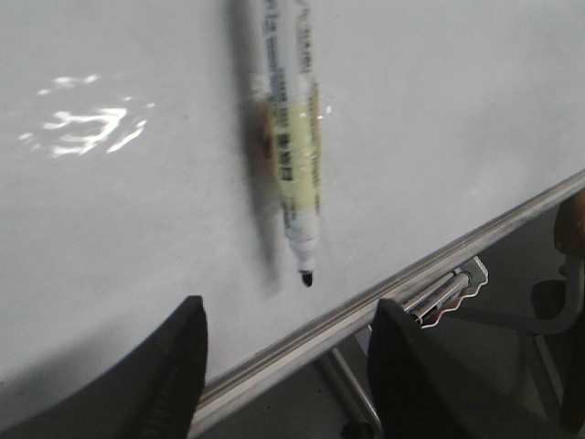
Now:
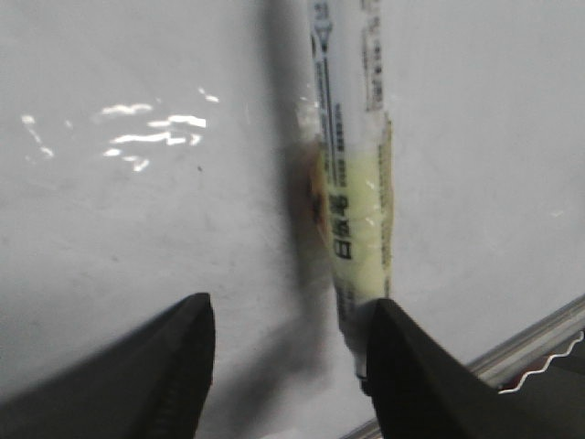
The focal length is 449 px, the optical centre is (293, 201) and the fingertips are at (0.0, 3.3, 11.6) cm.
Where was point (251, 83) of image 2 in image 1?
[220, 55]
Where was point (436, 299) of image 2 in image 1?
[356, 226]
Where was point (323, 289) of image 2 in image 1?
[273, 213]
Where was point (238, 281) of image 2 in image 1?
[212, 204]
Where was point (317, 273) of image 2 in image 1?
[268, 200]
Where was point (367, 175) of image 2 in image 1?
[302, 118]
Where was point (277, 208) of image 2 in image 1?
[238, 149]
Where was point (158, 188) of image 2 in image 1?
[157, 130]
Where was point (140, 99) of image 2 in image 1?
[145, 65]
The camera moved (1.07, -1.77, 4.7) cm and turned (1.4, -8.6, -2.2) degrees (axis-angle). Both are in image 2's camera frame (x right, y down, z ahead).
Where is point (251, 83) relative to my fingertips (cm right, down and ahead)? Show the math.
Match in image 1: (220, 55)
Lens distortion: small
Without the rotation = (220, 55) rotated by (-1.4, 8.6, 2.2) degrees = (294, 67)
Parallax in x = 294 - 251 = 43 px
Pixels from centre = 294 - 293 = 1 px
Depth = (focal length * move right - pixels from centre * move ahead) / parallax = (449 * 1.07 - 1 * 4.7) / 43 = (480.43 - 4.7) / 43 = 475.73 / 43 = 11.1 cm
Right of the camera = (x - centre x) * depth / focal length = (251 - 293) * 11.1 / 449 = -1.0 cm
Down from the camera = (y - centre y) * depth / focal length = (83 - 201) * 11.1 / 449 = -2.9 cm
Offset = (right, down, depth) - fingertips = (-1.0, -2.9, 11.1) - (0.0, 3.3, 11.6) = (-1.0, -6.2, -0.5) cm
Would the fingertips close on that exact spot? no
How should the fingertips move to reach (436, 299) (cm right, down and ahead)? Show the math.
Match in image 1: (356, 226)
Lens distortion: small
Without the rotation = (356, 226) rotated by (-1.4, 8.6, 2.2) degrees = (426, 242)
Parallax in y = 242 - 299 = -57 px
Pixels from centre = 242 - 201 = 41 px
Depth = (focal length * move down - pixels from centre * move ahead) / parallax = (449 * (-1.77) - 41 * 4.7) / (-57) = (-794.73 - 192.7) / (-57) = -987.43 / (-57) = 17.3 cm
Right of the camera = (x - centre x) * depth / focal length = (436 - 293) * 17.3 / 449 = 5.5 cm
Down from the camera = (y - centre y) * depth / focal length = (299 - 201) * 17.3 / 449 = 3.8 cm
Offset = (right, down, depth) - fingertips = (5.5, 3.8, 17.3) - (0.0, 3.3, 11.6) = (5.5, 0.5, 5.7) cm
Would the fingertips close on that exact spot? no
